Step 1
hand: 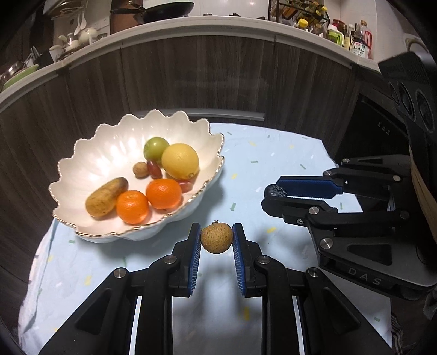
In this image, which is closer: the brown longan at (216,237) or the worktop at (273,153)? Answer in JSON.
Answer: {"result": "brown longan"}
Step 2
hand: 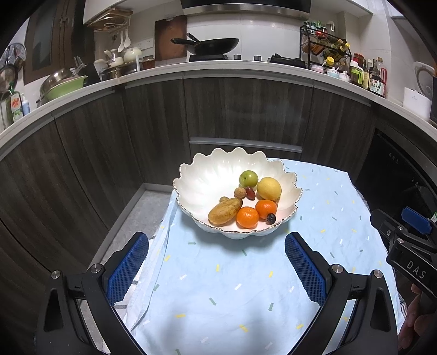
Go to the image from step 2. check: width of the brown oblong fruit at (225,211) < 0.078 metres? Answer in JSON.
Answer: {"result": true}
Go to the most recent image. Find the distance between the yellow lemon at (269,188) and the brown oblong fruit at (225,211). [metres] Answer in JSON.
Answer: {"result_m": 0.121}
